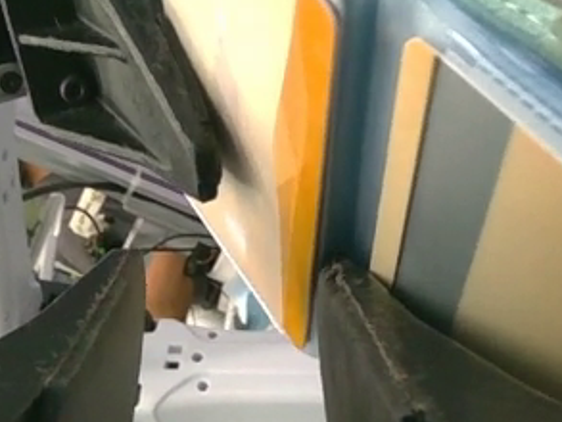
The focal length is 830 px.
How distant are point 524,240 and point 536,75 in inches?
0.74

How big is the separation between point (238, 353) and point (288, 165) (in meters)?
0.317

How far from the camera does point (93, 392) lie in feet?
0.278

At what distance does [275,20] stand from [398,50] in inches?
0.89

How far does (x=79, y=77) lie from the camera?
200 mm

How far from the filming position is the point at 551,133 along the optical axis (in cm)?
8.4

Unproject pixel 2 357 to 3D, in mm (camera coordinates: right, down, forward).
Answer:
(-31, 16, 92)

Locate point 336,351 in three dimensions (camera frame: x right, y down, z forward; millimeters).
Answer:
(6, 16, 98)

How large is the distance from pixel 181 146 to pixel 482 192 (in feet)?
0.226

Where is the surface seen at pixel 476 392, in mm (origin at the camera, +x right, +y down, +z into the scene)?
(19, 18, 83)

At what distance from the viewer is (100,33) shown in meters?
0.180

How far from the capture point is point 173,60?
0.151m

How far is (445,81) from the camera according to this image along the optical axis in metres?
0.094

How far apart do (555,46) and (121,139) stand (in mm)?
122

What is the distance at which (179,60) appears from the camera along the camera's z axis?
151 millimetres

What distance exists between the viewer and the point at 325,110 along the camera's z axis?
0.371ft

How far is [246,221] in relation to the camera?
5.97 inches
